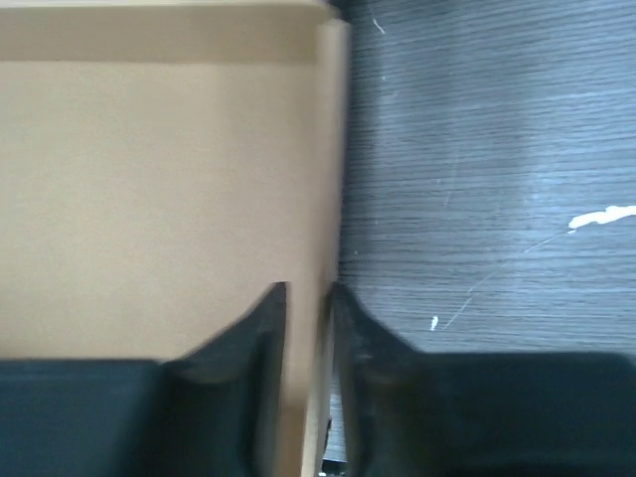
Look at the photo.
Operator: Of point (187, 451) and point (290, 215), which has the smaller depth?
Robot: point (187, 451)
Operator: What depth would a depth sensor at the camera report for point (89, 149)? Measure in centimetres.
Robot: 21.5 cm from the camera.
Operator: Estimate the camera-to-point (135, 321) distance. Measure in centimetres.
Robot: It's about 23.3 cm away.
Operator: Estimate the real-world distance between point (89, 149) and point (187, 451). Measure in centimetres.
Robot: 21.2 cm or so.
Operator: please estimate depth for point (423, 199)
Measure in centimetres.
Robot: Point (423, 199) sits about 18.6 cm away.
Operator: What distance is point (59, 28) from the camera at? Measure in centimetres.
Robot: 19.9 cm from the camera.
